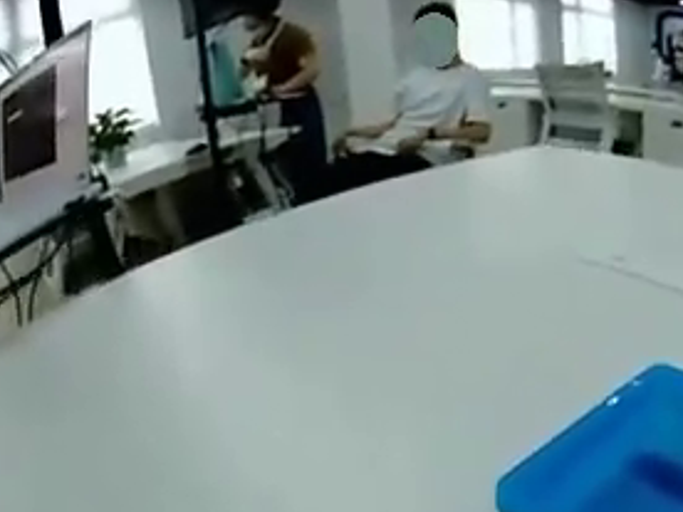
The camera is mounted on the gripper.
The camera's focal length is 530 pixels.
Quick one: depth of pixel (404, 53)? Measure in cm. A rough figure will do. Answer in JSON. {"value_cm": 343}
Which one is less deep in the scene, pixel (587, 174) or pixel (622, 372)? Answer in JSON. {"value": "pixel (622, 372)"}
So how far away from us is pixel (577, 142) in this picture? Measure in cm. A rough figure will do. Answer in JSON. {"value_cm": 254}
